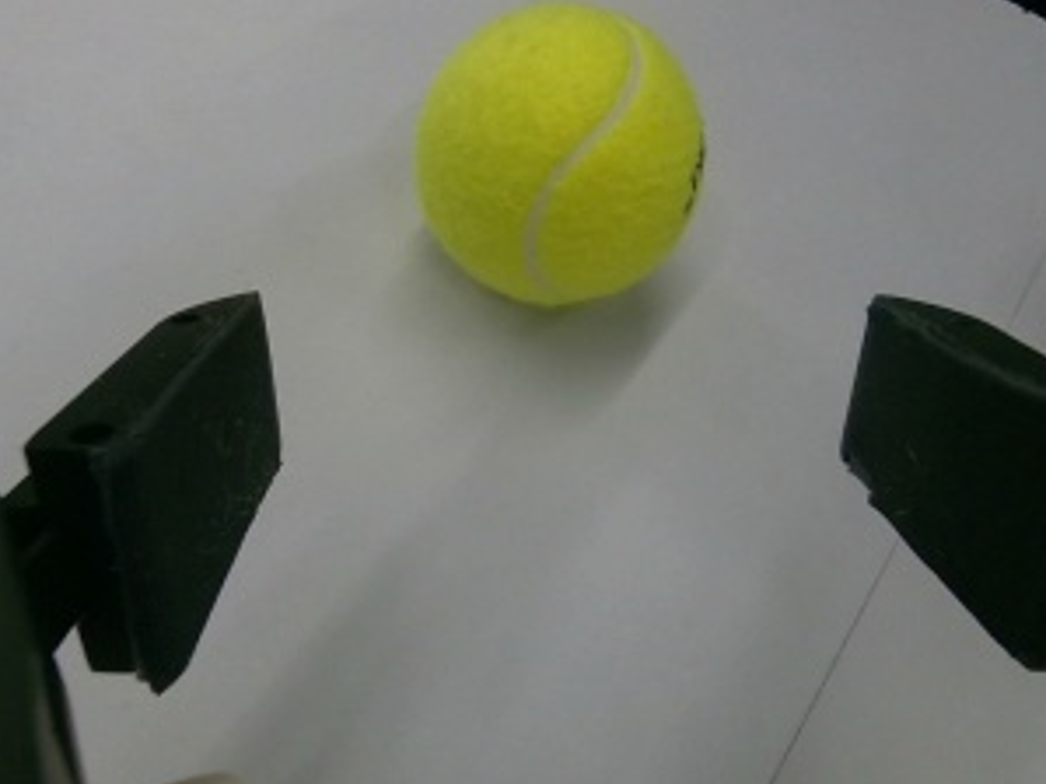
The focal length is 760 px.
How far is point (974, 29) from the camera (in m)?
0.308
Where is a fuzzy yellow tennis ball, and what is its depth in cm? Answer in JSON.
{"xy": [561, 131], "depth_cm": 14.6}
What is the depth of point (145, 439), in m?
0.071
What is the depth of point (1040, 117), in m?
0.282
